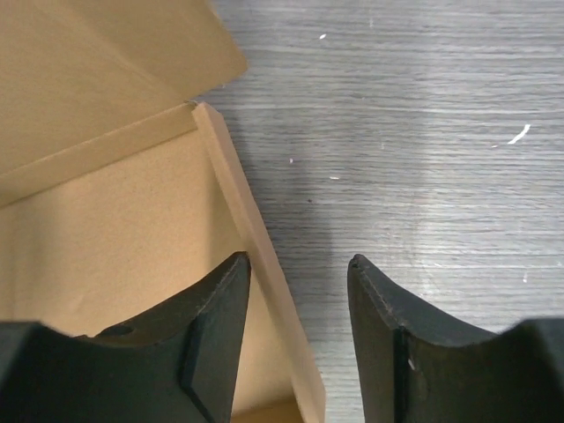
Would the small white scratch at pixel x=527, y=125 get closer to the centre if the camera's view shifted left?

no

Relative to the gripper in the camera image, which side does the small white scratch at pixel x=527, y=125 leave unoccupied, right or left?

left

